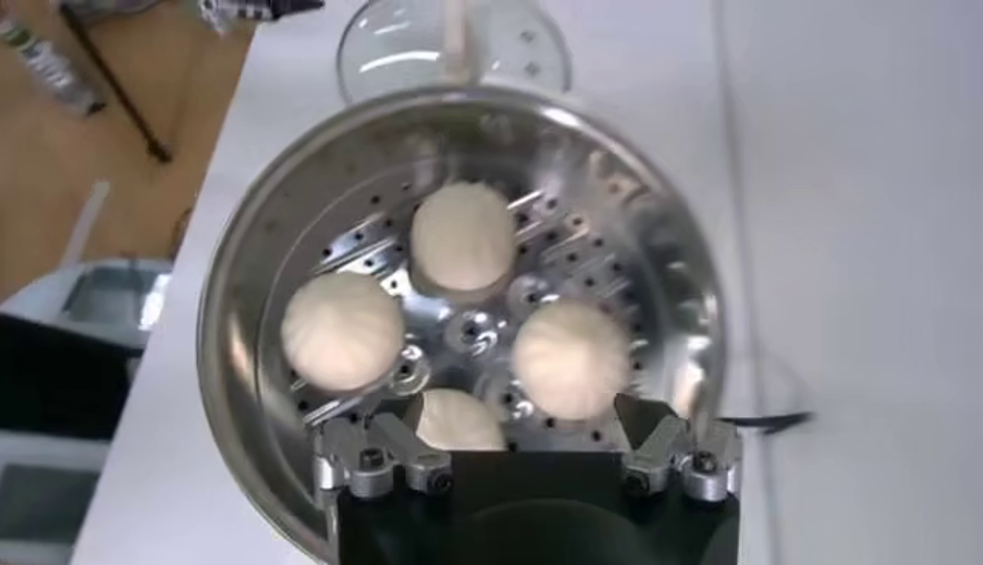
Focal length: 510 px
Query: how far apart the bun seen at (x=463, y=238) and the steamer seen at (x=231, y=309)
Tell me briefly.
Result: 14.5 cm or so.
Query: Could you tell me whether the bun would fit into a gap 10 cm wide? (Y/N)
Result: Y
